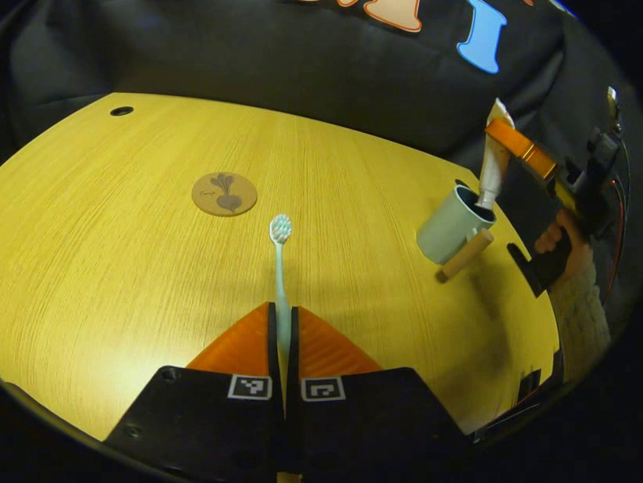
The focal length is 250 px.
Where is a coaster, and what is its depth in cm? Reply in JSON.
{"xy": [224, 194], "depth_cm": 30.8}
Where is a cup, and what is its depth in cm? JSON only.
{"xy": [453, 225], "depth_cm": 25.8}
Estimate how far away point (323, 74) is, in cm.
48.3
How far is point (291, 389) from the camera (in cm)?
6.5
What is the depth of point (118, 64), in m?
0.41
